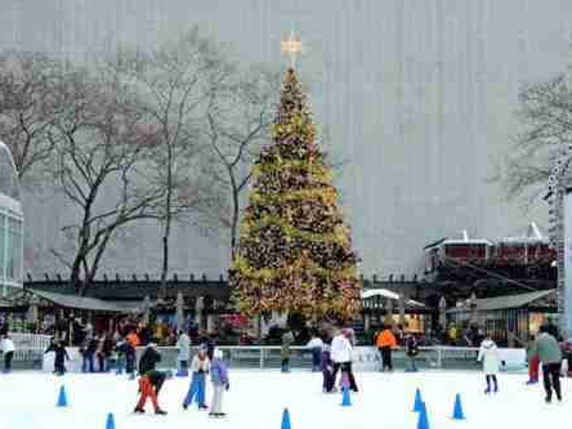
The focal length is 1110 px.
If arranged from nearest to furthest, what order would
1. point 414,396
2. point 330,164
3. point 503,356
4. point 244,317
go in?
point 414,396
point 503,356
point 244,317
point 330,164

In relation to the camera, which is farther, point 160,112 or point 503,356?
point 160,112

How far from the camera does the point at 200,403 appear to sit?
18563mm

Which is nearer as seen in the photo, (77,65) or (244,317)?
(244,317)

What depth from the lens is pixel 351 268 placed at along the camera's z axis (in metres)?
37.2

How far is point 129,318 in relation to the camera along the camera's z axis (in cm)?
4284

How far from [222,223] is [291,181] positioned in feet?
50.4

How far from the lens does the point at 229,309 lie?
144ft

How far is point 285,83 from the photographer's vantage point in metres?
37.4

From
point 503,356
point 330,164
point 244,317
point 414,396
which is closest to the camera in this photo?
point 414,396

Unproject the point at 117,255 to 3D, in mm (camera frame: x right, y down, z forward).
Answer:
(-7988, 1960, 52962)

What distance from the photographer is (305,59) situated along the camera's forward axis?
176 ft

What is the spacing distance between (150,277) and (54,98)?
33.8 ft

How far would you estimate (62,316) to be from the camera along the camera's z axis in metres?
40.1

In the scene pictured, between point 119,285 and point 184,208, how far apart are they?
5036 mm

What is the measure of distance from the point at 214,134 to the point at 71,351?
18297 mm

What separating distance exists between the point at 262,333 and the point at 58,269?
12.5 m

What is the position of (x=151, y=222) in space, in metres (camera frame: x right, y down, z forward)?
(-6.44, 0.37, 53.29)

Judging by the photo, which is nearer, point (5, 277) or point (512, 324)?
point (512, 324)

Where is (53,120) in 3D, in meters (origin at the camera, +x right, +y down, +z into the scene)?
(-9.57, -3.87, 45.94)

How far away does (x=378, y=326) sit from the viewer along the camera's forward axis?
44.4 meters

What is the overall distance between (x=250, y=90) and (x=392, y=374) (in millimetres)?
23097

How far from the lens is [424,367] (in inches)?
1306
